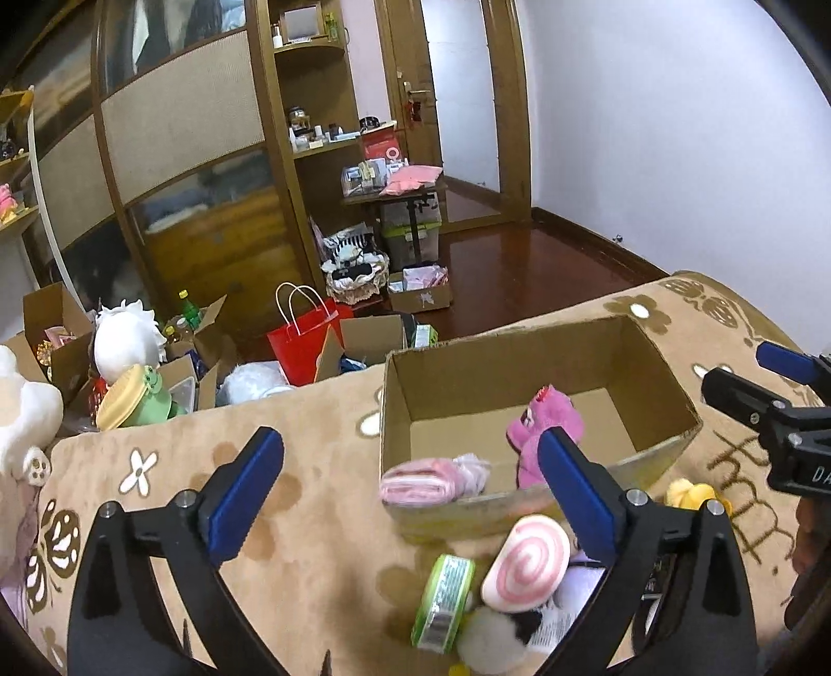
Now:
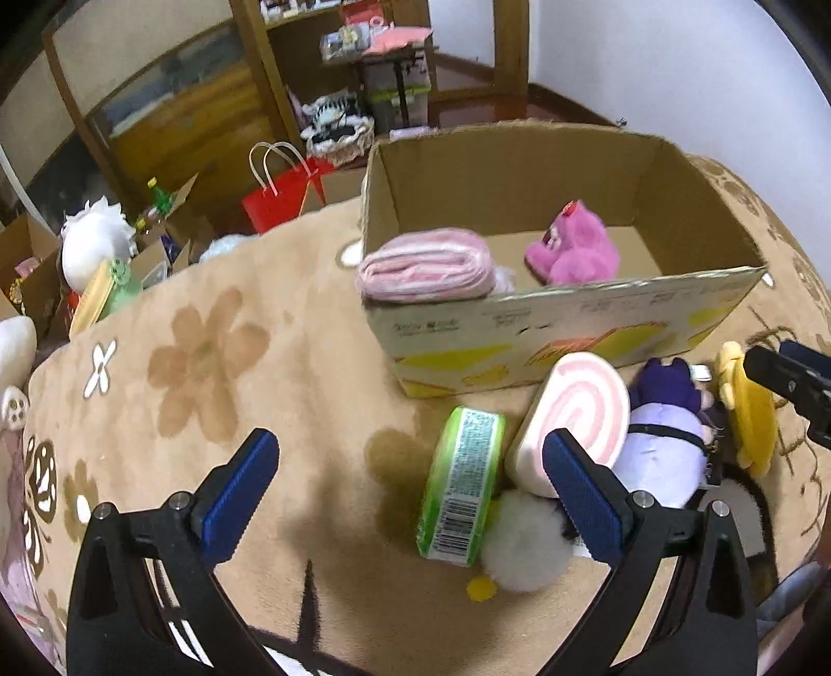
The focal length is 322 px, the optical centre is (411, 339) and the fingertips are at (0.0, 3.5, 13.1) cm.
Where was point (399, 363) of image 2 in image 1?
[403, 526]
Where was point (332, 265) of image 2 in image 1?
[353, 433]
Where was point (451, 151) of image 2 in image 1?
[449, 357]
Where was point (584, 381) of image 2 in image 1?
[534, 537]
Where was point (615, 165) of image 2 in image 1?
[584, 349]
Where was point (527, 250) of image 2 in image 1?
[508, 427]
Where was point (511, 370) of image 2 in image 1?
[484, 528]
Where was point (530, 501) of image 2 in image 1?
[493, 615]
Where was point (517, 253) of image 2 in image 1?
[501, 428]
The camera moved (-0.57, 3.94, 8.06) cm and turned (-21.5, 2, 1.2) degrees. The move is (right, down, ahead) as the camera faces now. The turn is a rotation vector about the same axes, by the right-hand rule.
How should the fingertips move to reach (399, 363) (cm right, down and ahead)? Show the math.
Same point in image 1: (403, 526)
Lens distortion: too large to triangulate
Depth by eye: about 16.1 cm
Right of the camera = (x - centre x) * depth / focal length = (399 - 411) * 16.1 / 322 = -0.6 cm
Down from the camera = (y - centre y) * depth / focal length = (363 - 339) * 16.1 / 322 = 1.2 cm
From the fingertips = (right, down, depth) - fingertips = (-0.6, 1.2, 16.1) - (0.0, 3.5, 13.1) = (-0.6, -2.3, 3.0) cm
Between the fingers? no
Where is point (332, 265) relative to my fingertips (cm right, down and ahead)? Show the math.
Same point in image 1: (353, 433)
Lens distortion: too large to triangulate
Depth by eye: about 28.1 cm
Right of the camera: about -7.2 cm
Down from the camera: about -6.8 cm
From the fingertips = (right, down, depth) - fingertips = (-7.2, -6.8, 28.1) - (0.0, 3.5, 13.1) = (-7.2, -10.3, 15.0) cm
Between the fingers? no
